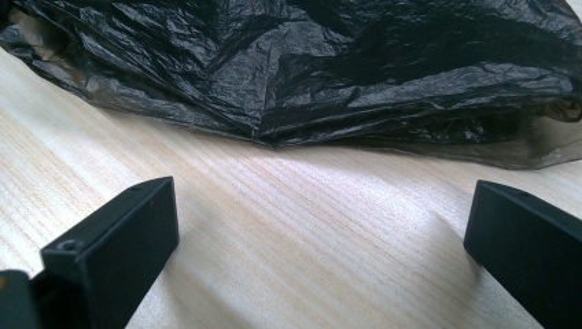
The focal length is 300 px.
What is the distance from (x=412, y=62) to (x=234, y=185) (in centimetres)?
9.2

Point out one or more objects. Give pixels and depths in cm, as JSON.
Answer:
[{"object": "crinkled bag", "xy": [309, 76], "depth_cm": 12.6}]

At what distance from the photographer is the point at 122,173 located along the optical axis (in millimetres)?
140

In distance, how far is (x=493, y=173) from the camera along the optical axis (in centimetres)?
12.3

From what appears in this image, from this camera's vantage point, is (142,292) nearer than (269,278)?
Yes

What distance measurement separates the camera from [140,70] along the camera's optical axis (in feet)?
0.38

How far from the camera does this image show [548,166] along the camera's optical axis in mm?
118

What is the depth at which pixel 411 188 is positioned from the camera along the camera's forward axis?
135mm

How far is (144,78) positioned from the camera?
0.12 meters

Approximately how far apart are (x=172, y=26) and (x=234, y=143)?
0.06m

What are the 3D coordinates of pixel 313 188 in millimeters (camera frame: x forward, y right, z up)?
(136, 10, -11)

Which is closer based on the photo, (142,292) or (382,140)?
(142,292)

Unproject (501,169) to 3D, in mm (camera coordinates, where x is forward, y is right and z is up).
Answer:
(124, 89, -2)

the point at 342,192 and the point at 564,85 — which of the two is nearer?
the point at 564,85

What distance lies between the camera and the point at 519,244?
0.247 feet

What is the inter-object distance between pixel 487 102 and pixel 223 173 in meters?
0.11

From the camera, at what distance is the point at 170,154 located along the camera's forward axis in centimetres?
14.5

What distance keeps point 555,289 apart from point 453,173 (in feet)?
0.21
